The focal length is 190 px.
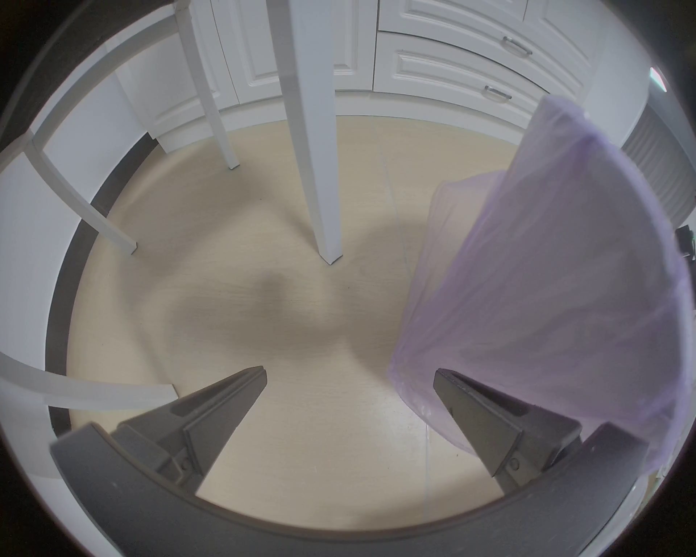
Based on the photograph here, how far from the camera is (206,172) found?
38.2 centimetres

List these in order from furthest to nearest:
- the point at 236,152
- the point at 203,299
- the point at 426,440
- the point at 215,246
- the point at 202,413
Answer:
the point at 236,152, the point at 215,246, the point at 203,299, the point at 426,440, the point at 202,413

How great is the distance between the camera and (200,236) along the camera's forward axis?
297 mm

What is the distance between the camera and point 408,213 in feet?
1.027

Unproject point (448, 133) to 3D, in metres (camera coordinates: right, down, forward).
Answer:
(0.316, -0.458, 0.454)

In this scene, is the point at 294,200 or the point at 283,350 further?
the point at 294,200

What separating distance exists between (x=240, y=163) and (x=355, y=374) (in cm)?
51.8

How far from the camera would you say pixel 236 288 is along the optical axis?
25.8 cm

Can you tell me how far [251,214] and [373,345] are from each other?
30.4 cm

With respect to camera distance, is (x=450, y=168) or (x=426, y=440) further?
(x=450, y=168)

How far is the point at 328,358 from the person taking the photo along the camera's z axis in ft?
0.734

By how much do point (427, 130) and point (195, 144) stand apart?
0.789 metres

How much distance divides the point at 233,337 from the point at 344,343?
0.154 m

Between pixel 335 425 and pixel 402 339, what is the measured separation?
136mm

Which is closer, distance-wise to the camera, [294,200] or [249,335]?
[249,335]

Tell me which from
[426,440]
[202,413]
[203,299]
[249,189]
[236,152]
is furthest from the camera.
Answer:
[236,152]

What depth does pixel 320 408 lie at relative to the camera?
0.200m

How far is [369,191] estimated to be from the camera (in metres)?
0.333

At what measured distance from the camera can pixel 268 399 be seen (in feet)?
0.666

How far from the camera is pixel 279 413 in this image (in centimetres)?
19.6

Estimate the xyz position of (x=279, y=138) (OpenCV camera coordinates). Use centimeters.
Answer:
(-18.8, -38.9, 42.6)

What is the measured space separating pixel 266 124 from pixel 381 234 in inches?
21.92

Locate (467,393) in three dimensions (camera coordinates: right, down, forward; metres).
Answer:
(0.048, 0.045, 0.060)
